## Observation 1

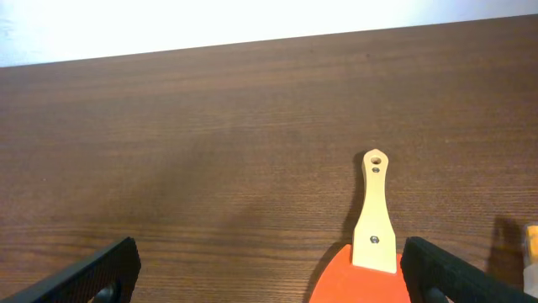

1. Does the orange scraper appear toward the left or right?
Right.
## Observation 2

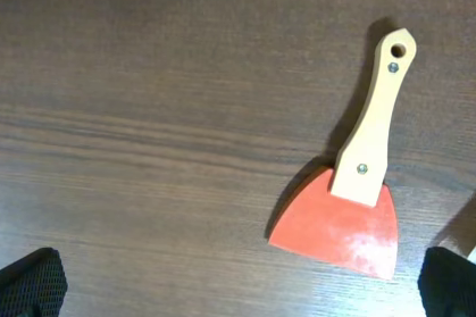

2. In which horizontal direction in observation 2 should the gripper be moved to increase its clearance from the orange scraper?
Left.
